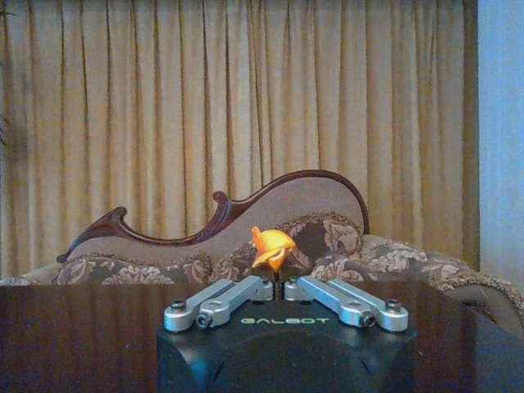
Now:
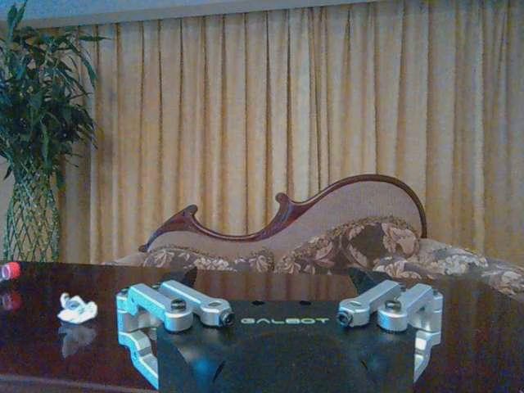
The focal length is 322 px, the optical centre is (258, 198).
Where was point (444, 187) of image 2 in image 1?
[385, 182]
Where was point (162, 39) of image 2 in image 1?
[85, 22]
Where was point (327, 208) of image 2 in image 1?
[267, 206]
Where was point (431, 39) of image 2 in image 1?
[368, 36]
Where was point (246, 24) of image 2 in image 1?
[181, 10]
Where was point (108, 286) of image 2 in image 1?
out of view
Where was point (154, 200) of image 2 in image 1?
[80, 203]
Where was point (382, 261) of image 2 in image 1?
[323, 260]
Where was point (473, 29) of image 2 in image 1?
[406, 28]
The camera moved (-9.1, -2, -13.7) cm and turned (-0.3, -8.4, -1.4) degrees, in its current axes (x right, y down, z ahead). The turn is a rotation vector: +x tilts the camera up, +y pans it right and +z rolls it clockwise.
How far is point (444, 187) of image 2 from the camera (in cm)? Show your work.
Match in image 1: (385, 182)
Lens distortion: small
Without the rotation = (385, 182) rotated by (0.3, 8.4, 1.4) degrees = (444, 183)
Disparity in y = 183 − 187 = -4 px, too small to triangulate
Depth ≈ 227.8 cm
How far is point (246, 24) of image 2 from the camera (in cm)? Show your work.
Match in image 1: (181, 10)
Lens distortion: small
Without the rotation = (181, 10) rotated by (0.3, 8.4, 1.4) degrees = (234, 11)
Disparity in y = 11 − 24 = -13 px
Pixels from centre = 11 − 198 = -187 px
Depth = (focal length × move down − pixels from centre × move ahead) / disparity = (322 × (-2) − (-187) × (-13.7)) / (-13) = (-644 − 2561.9) / (-13) = -3205.9 / (-13) = 246.6 cm
